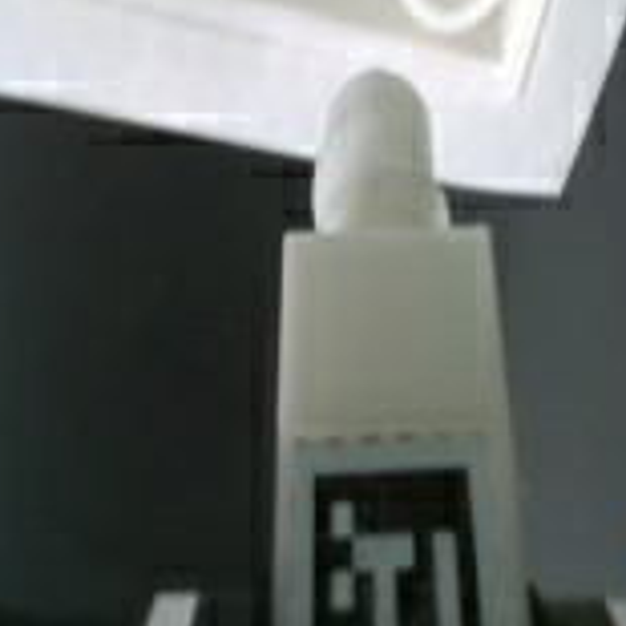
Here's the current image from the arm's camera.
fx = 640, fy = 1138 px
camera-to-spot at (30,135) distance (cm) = 22
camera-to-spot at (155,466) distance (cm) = 31
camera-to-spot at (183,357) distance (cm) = 27
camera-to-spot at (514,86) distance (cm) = 17
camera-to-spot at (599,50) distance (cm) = 17
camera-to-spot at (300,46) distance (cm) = 17
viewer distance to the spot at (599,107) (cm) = 21
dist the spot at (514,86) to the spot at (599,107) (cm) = 6
